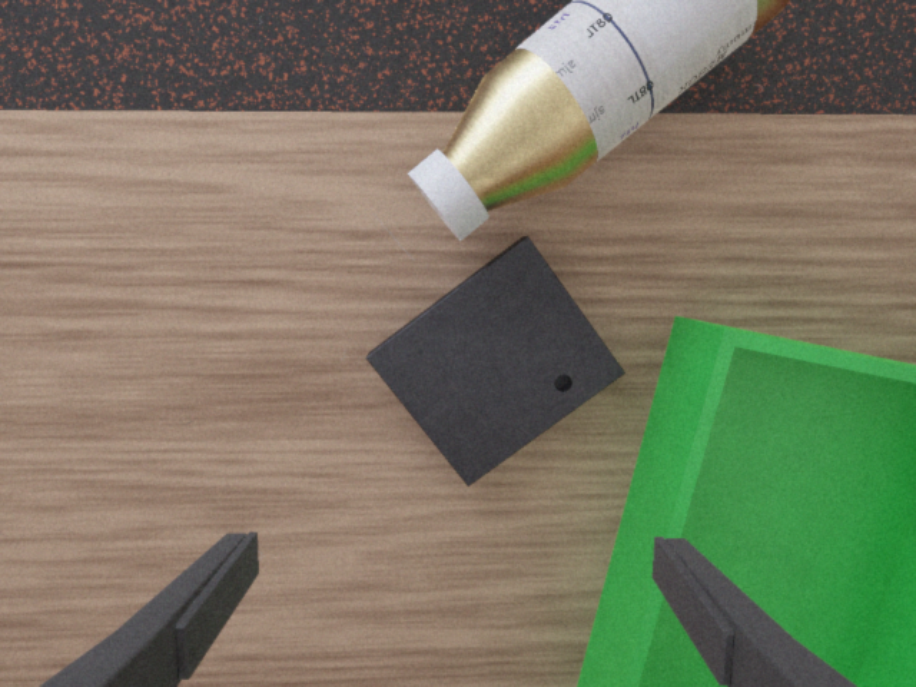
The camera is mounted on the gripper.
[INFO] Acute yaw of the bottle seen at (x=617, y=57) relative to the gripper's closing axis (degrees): 39 degrees
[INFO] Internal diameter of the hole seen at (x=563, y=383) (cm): 0.7 cm
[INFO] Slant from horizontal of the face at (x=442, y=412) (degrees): 0 degrees
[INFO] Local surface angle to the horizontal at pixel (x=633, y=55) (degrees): 9 degrees
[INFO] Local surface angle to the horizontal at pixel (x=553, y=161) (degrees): 42 degrees
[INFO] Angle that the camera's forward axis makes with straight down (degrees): 10 degrees
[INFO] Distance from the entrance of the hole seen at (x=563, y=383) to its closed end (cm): 0.7 cm
